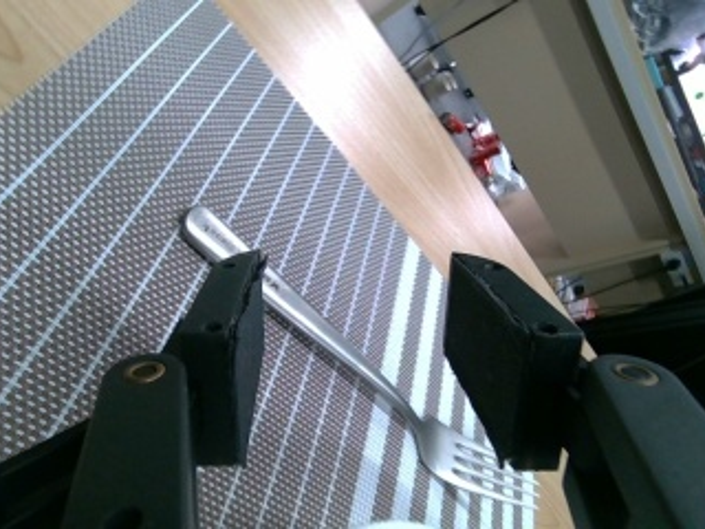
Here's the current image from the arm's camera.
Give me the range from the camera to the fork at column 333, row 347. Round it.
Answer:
Estimated at 0.18 metres.
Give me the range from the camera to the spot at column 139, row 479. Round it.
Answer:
Estimated at 0.05 metres.
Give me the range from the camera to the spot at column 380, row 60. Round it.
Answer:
Estimated at 0.28 metres.
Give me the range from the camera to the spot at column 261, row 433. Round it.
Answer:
Estimated at 0.14 metres.
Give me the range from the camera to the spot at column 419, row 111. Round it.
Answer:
Estimated at 0.31 metres.
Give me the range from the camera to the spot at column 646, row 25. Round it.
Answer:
Estimated at 1.38 metres.
